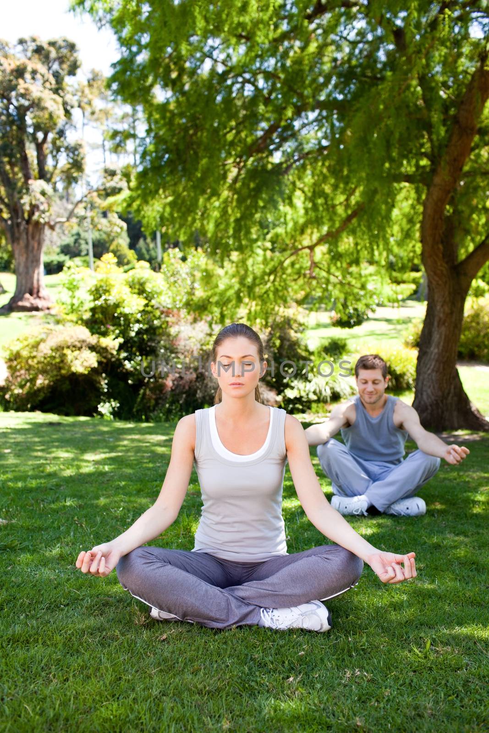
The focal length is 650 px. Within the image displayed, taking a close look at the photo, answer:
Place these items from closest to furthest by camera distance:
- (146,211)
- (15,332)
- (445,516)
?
(445,516), (146,211), (15,332)

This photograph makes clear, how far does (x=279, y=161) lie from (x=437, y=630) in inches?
313

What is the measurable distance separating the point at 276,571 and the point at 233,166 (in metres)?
7.48

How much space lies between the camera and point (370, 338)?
62.6ft

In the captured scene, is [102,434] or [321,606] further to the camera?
[102,434]

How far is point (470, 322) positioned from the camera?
17234mm

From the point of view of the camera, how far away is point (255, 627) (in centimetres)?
268

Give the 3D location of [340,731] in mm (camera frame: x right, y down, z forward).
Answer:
(290, 1101, 1970)

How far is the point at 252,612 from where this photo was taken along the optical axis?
107 inches

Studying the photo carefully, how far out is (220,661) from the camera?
2.37m

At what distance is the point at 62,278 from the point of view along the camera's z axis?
14.7m

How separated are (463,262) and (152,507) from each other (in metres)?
7.73

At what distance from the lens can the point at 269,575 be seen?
9.35ft

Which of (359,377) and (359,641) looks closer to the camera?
(359,641)

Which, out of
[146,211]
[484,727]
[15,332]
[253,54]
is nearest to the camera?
[484,727]

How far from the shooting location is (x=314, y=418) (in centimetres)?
1252

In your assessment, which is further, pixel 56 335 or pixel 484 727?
pixel 56 335

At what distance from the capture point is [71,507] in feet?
15.4

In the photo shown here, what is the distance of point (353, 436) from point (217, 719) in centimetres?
314

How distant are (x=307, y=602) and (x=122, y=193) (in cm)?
829

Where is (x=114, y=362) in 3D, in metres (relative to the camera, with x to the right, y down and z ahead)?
(-2.68, -0.09, 13.48)

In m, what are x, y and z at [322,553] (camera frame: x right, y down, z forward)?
(0.33, 0.79, 2.75)

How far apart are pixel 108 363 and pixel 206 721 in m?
11.9
